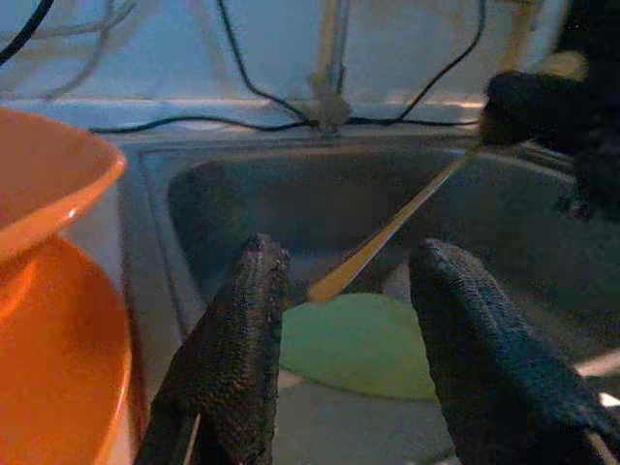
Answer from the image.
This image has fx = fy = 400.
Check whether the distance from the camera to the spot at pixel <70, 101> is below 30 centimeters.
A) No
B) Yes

A

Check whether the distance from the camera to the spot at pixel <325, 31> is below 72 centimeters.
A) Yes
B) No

A

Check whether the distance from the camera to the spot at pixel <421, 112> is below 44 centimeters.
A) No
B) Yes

A

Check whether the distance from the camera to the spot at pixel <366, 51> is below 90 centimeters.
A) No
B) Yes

B

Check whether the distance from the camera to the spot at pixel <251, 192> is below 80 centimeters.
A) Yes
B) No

A

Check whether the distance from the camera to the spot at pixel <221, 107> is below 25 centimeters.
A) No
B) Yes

A

